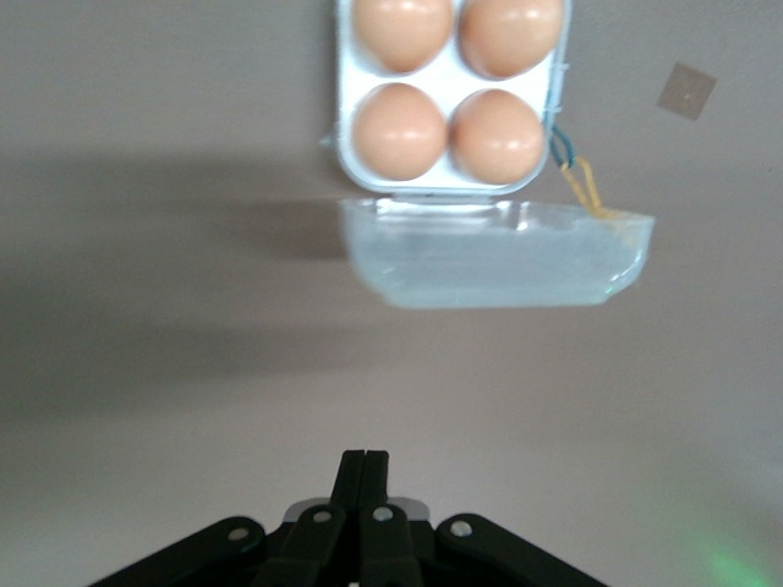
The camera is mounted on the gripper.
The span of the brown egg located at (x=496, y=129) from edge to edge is 0.040 m.
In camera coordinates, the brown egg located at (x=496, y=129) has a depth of 0.203 m.
